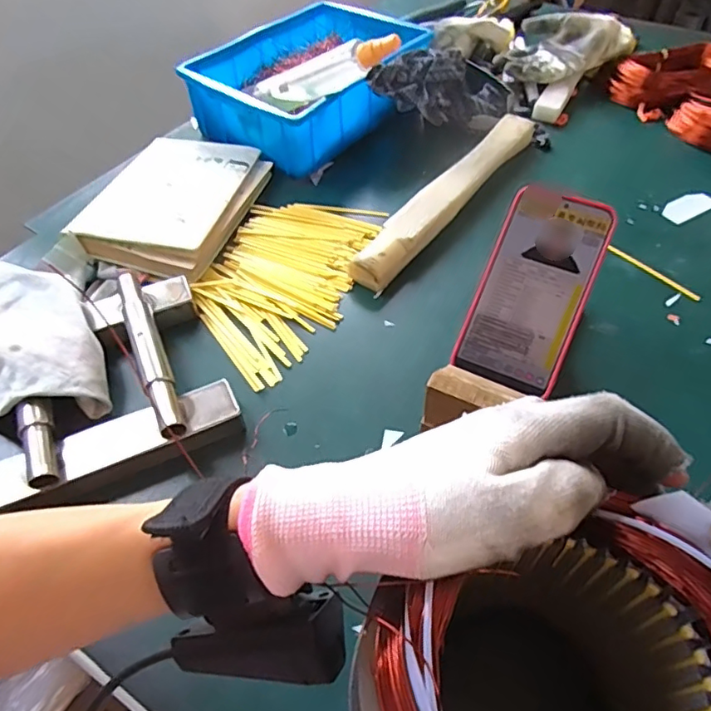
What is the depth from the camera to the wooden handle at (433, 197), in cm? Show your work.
Opposite edges: (357, 283), (523, 117)
Physical span across the line of sight ~ 26.2 cm
Span in the image = sqrt((523 - 357)**2 + (283 - 117)**2) = 235 px
Focal length ~ 560 px
Depth = focal length * physical span / span in the image = 560 * 26.2 / 235 = 62.4 cm
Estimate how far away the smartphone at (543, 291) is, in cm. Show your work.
Opposite edges: (572, 196), (498, 383)
Physical span across the line of sight ~ 16.1 cm
Span in the image = sqrt((572 - 498)**2 + (383 - 196)**2) = 201 px
Depth = focal length * physical span / span in the image = 560 * 16.1 / 201 = 44.9 cm
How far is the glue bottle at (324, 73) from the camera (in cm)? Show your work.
Opposite edges: (259, 100), (399, 37)
Physical span across the line of sight ~ 17.4 cm
Span in the image = sqrt((399 - 259)**2 + (100 - 37)**2) = 154 px
Depth = focal length * physical span / span in the image = 560 * 17.4 / 154 = 63.3 cm
